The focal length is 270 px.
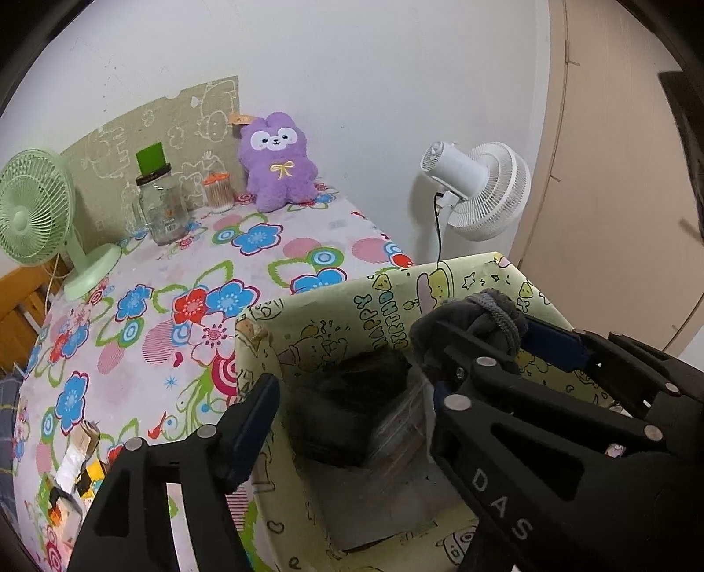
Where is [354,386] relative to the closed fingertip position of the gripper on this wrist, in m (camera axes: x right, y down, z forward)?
(0.000, 0.015, 0.035)

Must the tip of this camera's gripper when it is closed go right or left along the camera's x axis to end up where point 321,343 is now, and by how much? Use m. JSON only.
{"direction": "left", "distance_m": 0.022}

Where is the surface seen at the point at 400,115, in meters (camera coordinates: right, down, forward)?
(0.117, -0.493, 0.559)

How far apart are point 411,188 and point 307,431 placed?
29.53 inches

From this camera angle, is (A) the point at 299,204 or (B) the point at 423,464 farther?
(A) the point at 299,204

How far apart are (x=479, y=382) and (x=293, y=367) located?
138 millimetres

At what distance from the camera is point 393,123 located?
0.570 meters

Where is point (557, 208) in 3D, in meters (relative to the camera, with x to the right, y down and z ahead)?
(0.785, -0.386, 0.783)

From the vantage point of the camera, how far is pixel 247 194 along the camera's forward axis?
21.13 inches

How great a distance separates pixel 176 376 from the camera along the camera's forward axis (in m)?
0.220

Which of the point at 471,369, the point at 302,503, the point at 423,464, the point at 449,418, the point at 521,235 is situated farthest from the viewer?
the point at 521,235

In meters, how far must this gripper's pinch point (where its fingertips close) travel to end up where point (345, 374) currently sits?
0.039

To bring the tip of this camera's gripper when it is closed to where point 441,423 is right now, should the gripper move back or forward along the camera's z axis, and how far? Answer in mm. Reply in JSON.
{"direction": "back", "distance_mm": 69}

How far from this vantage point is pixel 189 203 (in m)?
0.491

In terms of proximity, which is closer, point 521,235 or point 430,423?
point 430,423

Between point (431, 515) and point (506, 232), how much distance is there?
118.1 cm

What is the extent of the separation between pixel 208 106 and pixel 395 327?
0.565 m

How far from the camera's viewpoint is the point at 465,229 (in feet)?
2.037

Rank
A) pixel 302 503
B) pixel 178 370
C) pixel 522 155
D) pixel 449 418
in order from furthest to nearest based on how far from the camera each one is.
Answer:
pixel 522 155
pixel 178 370
pixel 302 503
pixel 449 418

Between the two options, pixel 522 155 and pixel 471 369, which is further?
pixel 522 155

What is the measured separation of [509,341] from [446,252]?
949mm

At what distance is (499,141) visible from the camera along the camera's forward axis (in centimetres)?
70.1

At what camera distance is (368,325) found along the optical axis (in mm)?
179

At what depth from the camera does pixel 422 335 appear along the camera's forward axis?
0.126 metres

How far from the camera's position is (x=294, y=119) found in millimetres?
480

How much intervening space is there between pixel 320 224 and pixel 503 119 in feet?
2.560

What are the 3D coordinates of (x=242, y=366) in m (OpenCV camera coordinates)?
(-0.053, 0.028, 0.119)
